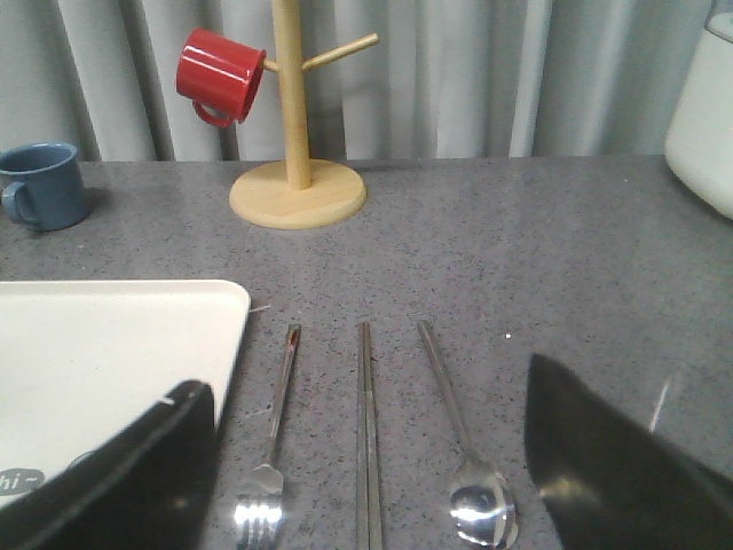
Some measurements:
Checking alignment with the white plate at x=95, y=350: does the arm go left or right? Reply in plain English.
It's left for the white plate.
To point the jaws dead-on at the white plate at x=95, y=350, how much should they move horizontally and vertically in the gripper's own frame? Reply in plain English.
Shift 202mm to the left and 136mm down.
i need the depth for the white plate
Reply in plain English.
I'd say 418mm.
